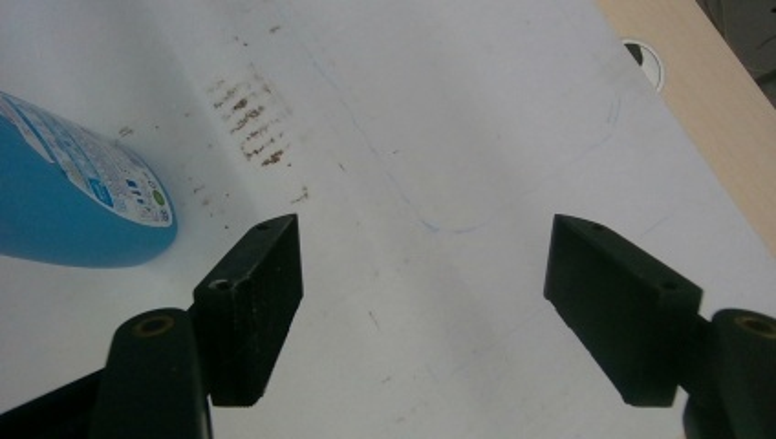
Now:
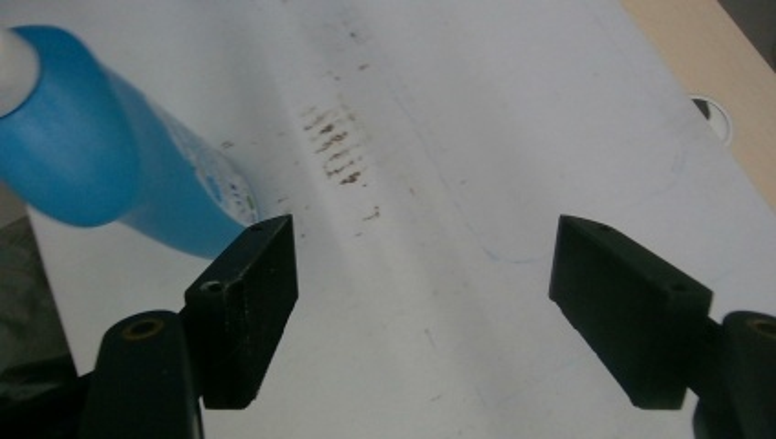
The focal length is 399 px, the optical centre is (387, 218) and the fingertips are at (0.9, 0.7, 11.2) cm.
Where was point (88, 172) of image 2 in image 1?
out of view
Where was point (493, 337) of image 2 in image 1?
[439, 312]
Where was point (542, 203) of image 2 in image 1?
[478, 168]
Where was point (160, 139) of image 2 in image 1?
[9, 145]
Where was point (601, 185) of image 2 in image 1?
[536, 143]
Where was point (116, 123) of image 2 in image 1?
out of view
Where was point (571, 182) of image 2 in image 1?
[507, 142]
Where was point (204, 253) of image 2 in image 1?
[106, 262]
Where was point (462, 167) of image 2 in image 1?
[393, 135]
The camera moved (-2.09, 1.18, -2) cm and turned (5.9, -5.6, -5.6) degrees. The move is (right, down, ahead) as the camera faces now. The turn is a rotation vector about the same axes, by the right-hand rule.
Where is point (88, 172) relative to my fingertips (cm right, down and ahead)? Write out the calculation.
In image 1: out of view, so can't triangulate
Estimated depth ≈ 14.9 cm
Right of the camera = (x - centre x) * depth / focal length = (88 - 387) * 14.9 / 399 = -11.2 cm
Down from the camera = (y - centre y) * depth / focal length = (172 - 218) * 14.9 / 399 = -1.7 cm
From the fingertips = (right, down, depth) - fingertips = (-11.2, -1.7, 14.9) - (0.9, 0.7, 11.2) = (-12.1, -2.4, 3.7) cm
Between the fingers? no
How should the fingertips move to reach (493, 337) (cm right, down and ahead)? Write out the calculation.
In image 1: (439, 312)
Lens distortion: small
With the camera's turn undone = (439, 312) rotated by (-5.9, 5.6, 5.6) degrees = (470, 365)
Parallax in y = 365 - 337 = 28 px
Pixels from centre = 365 - 218 = 147 px
Depth = (focal length * move down - pixels from centre * move ahead) / parallax = (399 * 1.18 - 147 * (-2)) / 28 = (470.82 - (-294)) / 28 = 764.82 / 28 = 27.3 cm
Right of the camera = (x - centre x) * depth / focal length = (493 - 387) * 27.3 / 399 = 7.3 cm
Down from the camera = (y - centre y) * depth / focal length = (337 - 218) * 27.3 / 399 = 8.1 cm
From the fingertips = (right, down, depth) - fingertips = (7.3, 8.1, 27.3) - (0.9, 0.7, 11.2) = (6.4, 7.4, 16.1) cm
Between the fingers? no
